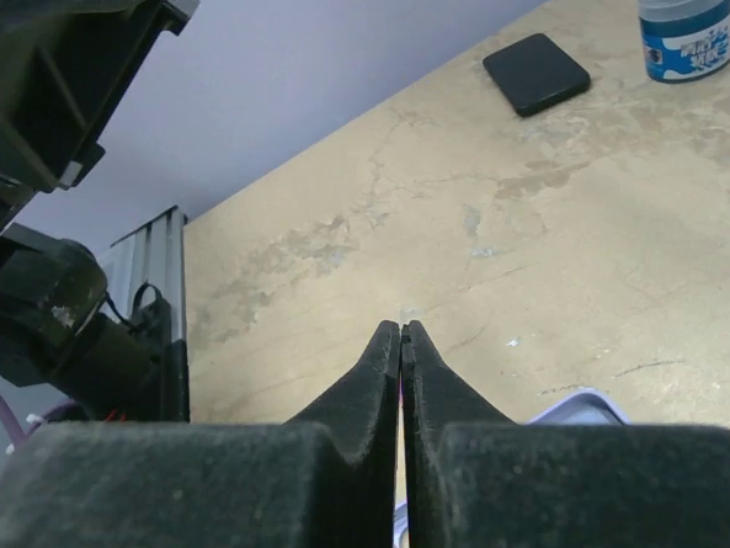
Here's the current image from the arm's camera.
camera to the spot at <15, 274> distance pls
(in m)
Close to 0.358 metres.

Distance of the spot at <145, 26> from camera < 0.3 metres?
yes

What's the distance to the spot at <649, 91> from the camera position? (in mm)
Roughly 414 millimetres.

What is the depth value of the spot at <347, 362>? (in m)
About 0.369 metres from the camera.

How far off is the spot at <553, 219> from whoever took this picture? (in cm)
It's roughly 36.8 centimetres from the lens.

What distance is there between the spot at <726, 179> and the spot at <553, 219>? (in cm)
Estimated: 10.9 centimetres.

